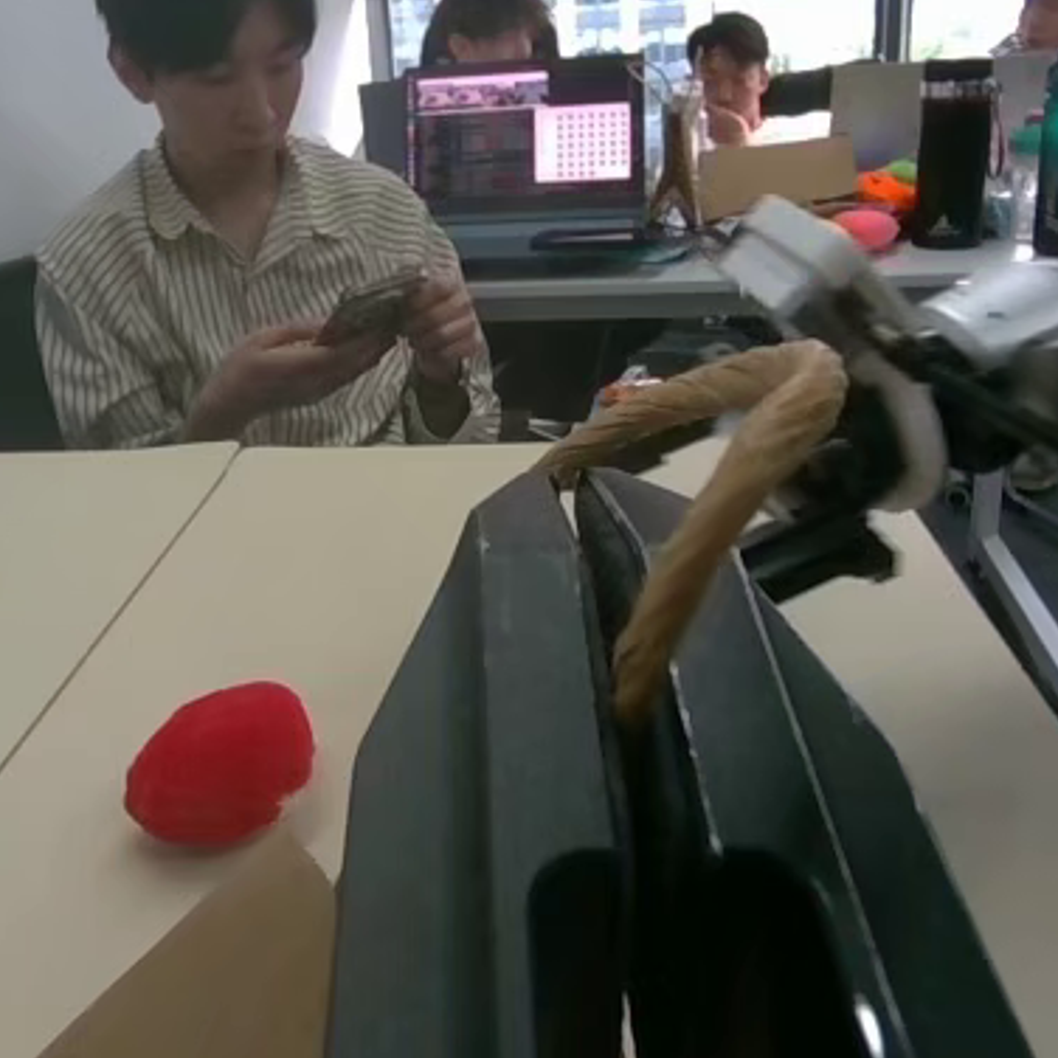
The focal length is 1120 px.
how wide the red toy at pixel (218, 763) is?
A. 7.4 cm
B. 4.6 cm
A.
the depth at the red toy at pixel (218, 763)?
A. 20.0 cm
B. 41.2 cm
B.
